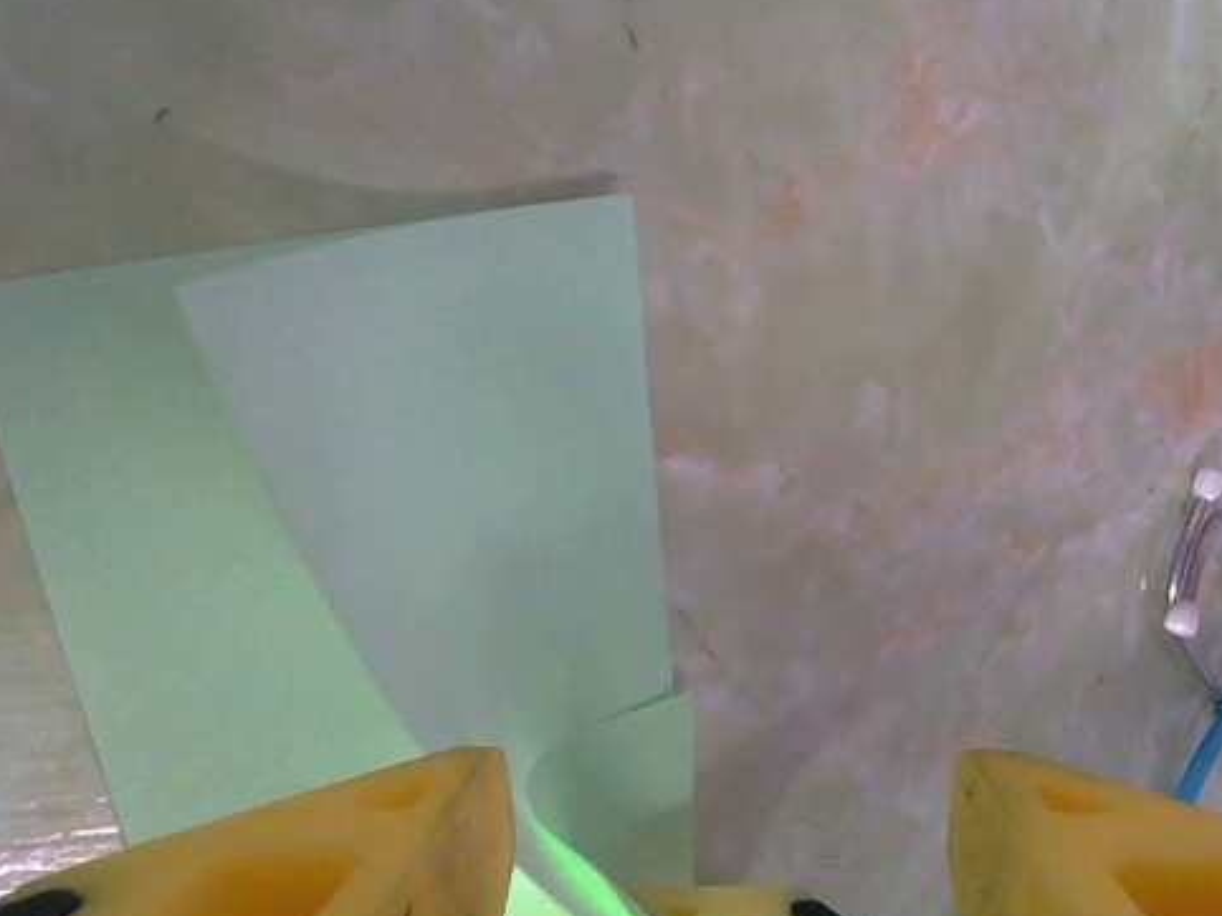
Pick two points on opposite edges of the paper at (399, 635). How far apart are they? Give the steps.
Physical size ≈ 10.0 cm
Edge pixels: (79, 681), (661, 599)
Size in pixels = √((661 - 79)² + (681 - 599)²) = 588 px
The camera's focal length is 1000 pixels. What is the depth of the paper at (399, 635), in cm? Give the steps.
Depth = focal length × physical size / size in pixels = 1000 × 10.0 / 588 = 17.0 cm
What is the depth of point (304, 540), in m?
0.15
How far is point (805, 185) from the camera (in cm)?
21.0
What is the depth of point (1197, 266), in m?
0.36
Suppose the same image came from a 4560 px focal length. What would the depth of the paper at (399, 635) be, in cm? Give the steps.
Depth = focal length × physical size / size in pixels = 4560 × 10.0 / 588 = 77.6 cm
